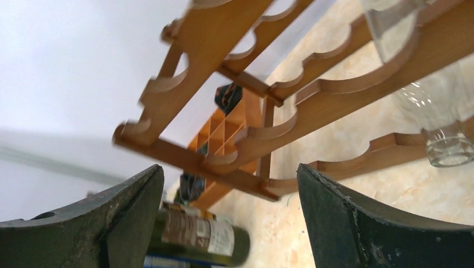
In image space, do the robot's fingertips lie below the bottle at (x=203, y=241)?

no

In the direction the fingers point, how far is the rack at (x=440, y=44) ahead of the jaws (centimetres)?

around 5.2 centimetres

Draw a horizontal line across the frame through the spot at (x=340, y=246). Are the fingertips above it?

yes

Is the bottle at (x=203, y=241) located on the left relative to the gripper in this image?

yes

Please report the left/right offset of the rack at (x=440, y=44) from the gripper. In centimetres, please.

right 12.5 centimetres

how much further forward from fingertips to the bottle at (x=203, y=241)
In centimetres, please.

around 4.0 centimetres

